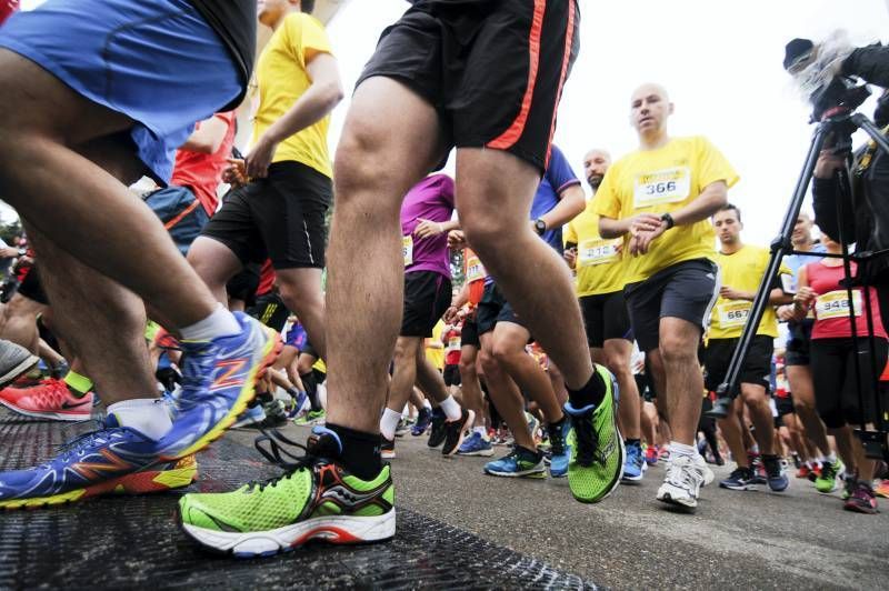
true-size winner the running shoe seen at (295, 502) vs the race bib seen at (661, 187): the running shoe
